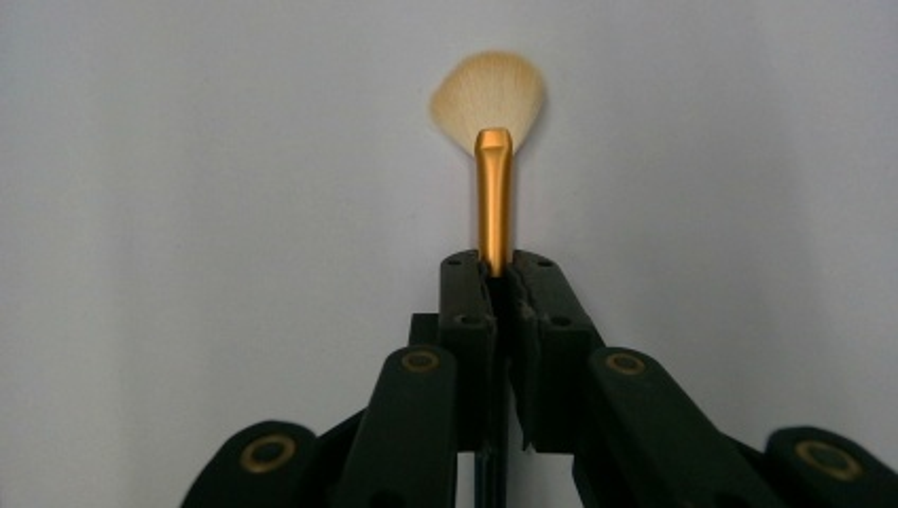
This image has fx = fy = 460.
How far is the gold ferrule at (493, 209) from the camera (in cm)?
9.1
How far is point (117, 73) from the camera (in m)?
0.122
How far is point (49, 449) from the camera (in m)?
0.112
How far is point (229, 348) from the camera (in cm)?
11.2
